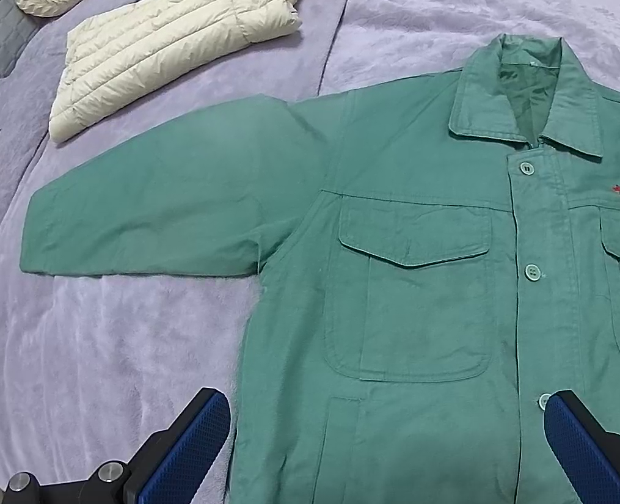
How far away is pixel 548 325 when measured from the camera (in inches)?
9.88

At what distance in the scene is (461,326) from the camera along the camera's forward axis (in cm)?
27.3

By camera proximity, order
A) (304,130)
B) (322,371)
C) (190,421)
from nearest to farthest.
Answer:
1. (190,421)
2. (322,371)
3. (304,130)

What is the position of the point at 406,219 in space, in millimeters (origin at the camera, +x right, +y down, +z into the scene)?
(85, -29, 325)

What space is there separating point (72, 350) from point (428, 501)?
382 millimetres

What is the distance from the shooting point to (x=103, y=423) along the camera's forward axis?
303 millimetres

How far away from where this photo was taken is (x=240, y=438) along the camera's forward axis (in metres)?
0.27

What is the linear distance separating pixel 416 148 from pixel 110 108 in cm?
43.9

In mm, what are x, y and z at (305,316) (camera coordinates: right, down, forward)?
(-4, 52, 303)

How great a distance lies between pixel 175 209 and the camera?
14.97 inches

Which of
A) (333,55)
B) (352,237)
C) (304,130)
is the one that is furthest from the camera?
(333,55)

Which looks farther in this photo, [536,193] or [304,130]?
[304,130]

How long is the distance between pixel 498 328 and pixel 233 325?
22.1cm

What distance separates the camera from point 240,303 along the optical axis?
0.33 m

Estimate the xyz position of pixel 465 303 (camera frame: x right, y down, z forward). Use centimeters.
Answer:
(12.4, 4.1, 28.1)

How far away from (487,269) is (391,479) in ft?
0.61

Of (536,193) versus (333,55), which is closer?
(536,193)

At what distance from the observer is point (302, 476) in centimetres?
25.0

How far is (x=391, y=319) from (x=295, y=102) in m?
0.27

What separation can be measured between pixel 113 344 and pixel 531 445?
38.0cm

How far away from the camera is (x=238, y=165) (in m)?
0.38

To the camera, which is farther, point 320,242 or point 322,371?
point 320,242

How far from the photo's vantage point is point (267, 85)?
427 mm
